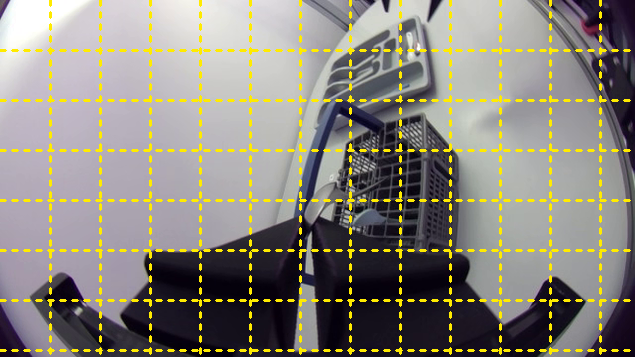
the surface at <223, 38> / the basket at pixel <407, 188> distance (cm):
91
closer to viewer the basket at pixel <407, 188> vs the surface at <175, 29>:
basket at pixel <407, 188>
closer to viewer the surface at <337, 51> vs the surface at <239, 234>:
surface at <239, 234>
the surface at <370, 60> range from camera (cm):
59
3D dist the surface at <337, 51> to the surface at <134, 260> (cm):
109
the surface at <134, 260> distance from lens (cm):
46
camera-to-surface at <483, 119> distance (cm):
27
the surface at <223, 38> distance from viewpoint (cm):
79
